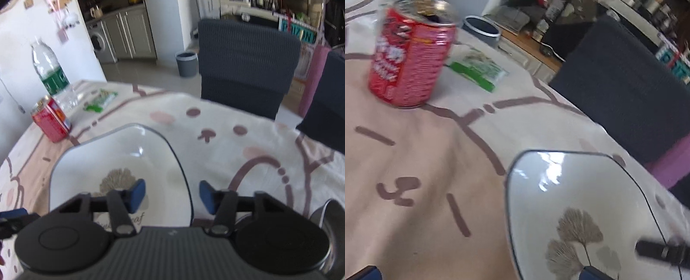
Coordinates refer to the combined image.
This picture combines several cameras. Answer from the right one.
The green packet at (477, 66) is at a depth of 37.8 centimetres.
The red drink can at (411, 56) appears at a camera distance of 22.9 centimetres.
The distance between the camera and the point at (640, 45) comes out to 67.4 centimetres.
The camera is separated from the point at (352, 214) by 17.5 centimetres.
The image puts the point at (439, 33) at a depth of 23.1 centimetres.
